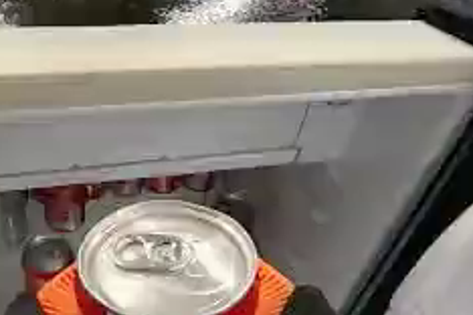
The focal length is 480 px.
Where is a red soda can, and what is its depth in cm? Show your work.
Location: (43, 255)
Edge pixels: (25, 271), (65, 238)
Span in pixels = √((65 - 25)² + (271 - 238)²) = 52 px
Real span ≈ 5.5 cm
Distance = focal length × real span / span in pixels = 480 × 5.5 / 52 = 50.8 cm
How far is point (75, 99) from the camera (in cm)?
25.3
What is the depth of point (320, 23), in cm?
30.7
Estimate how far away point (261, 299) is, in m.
0.150
